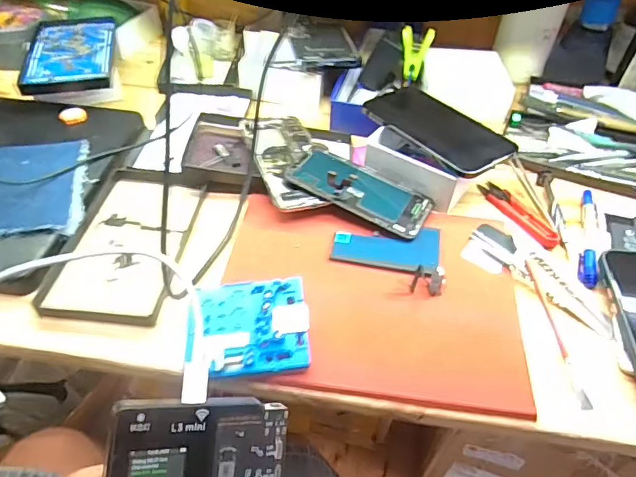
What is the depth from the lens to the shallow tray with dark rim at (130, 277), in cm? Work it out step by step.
Edges: (146, 171), (88, 320)
True span across the view ~ 15.0 cm
Apparent span = sqrt((146 - 88)**2 + (320 - 171)**2) = 160 px
Focal length ~ 480 px
Distance from the camera = focal length * true span / apparent span = 480 * 15.0 / 160 = 45.0 cm
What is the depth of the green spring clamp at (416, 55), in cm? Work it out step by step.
Edges: (408, 25), (408, 85)
True span across the view ~ 7.4 cm
Apparent span = 85 - 25 = 60 px
Distance from the camera = focal length * true span / apparent span = 480 * 7.4 / 60 = 59.2 cm
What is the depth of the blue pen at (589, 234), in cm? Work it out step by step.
Edges: (588, 190), (587, 288)
True span across the view ~ 9.4 cm
Apparent span = sqrt((588 - 587)**2 + (288 - 190)**2) = 98 px
Distance from the camera = focal length * true span / apparent span = 480 * 9.4 / 98 = 46.0 cm
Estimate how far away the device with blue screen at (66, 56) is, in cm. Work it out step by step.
Edges: (25, 56), (114, 56)
True span across the view ~ 11.0 cm
Apparent span = 114 - 25 = 89 px
Distance from the camera = focal length * true span / apparent span = 480 * 11.0 / 89 = 59.3 cm
